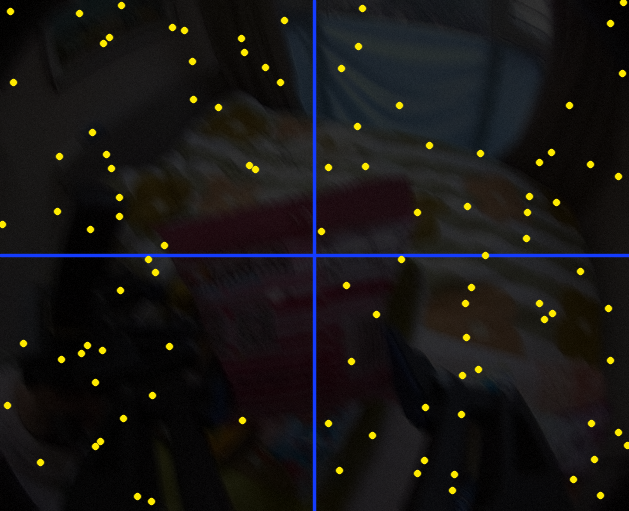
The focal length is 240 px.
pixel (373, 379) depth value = 9.0 cm
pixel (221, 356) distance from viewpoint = 8.0 cm
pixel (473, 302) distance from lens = 48.9 cm
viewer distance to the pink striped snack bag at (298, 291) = 8.4 cm
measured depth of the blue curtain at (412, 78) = 86.2 cm
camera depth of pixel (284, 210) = 9.1 cm
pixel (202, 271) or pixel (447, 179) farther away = pixel (447, 179)
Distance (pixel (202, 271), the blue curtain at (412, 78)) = 135.1 cm
